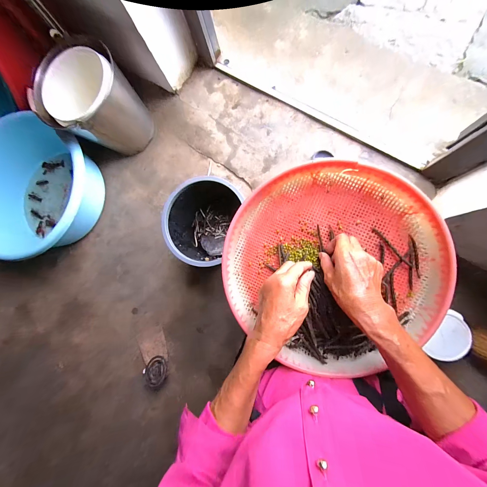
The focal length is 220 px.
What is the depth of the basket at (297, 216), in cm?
37.0
